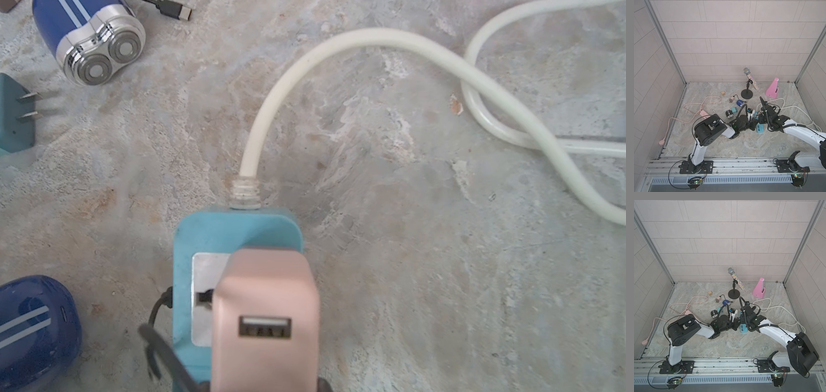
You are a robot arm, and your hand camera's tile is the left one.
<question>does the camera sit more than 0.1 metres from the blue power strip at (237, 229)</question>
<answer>yep</answer>
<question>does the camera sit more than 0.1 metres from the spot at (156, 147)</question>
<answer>yep</answer>
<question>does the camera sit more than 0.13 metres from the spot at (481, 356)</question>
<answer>yep</answer>
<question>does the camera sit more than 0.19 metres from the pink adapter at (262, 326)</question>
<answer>nope</answer>
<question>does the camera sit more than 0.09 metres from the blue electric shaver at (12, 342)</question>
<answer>yep</answer>
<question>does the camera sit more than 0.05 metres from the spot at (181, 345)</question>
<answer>yep</answer>
